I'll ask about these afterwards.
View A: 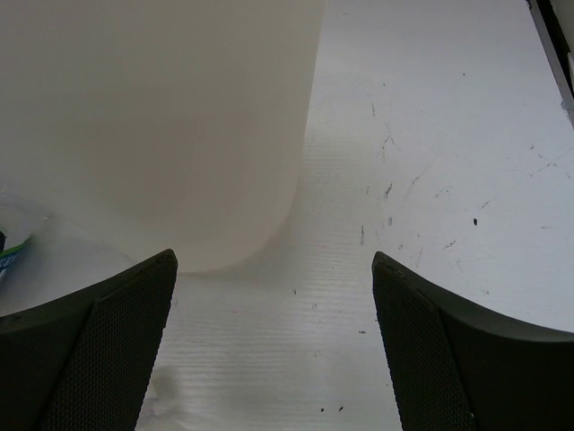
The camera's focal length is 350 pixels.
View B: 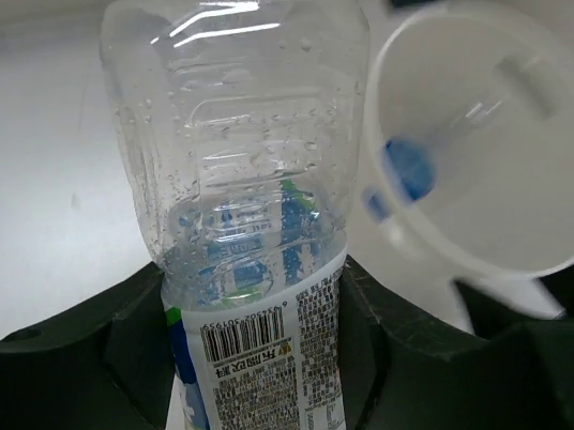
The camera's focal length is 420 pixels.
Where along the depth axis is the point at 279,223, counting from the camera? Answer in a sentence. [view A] Along the camera's viewing axis, the point at 279,223 is 263mm out.
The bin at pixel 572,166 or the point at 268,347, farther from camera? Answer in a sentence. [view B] Of the pair the bin at pixel 572,166 and the point at 268,347, the one farther out is the bin at pixel 572,166.
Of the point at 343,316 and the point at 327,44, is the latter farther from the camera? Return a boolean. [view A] true
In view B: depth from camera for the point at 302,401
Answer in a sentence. The distance from the camera to the point at 302,401 is 124mm.
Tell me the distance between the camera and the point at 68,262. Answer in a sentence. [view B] The distance between the camera and the point at 68,262 comes out to 410mm.
